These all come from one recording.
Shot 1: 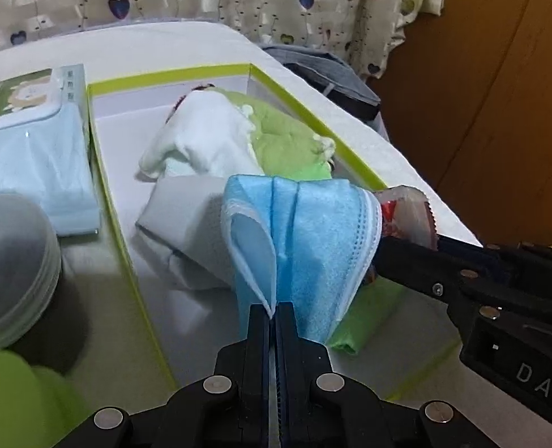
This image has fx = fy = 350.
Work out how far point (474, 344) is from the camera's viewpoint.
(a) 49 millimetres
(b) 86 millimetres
b
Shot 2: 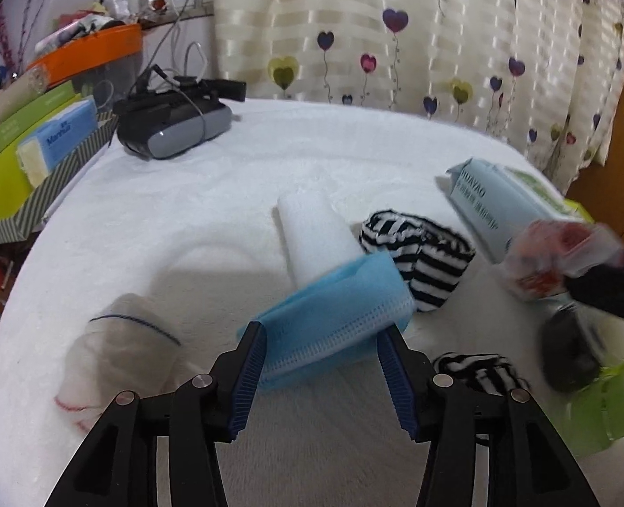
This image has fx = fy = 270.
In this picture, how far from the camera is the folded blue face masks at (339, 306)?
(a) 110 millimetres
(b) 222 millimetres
a
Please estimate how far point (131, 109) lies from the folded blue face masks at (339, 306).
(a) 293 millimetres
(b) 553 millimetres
a
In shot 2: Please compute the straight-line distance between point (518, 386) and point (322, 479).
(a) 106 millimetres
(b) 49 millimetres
a
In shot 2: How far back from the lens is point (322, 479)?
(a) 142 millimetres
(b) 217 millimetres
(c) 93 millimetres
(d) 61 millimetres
c
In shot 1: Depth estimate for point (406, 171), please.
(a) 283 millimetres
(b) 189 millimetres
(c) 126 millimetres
a
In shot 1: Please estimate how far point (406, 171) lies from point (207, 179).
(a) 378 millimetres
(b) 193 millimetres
b
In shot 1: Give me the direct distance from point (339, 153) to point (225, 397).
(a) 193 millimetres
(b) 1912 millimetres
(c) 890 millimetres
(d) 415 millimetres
a
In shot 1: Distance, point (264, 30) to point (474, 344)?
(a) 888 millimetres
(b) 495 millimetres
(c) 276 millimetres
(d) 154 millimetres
a
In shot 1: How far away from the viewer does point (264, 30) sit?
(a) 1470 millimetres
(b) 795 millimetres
b
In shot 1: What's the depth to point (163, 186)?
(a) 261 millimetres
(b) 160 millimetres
b
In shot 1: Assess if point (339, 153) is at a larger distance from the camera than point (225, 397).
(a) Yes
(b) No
a
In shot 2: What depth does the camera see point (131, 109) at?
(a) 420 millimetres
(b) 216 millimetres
b
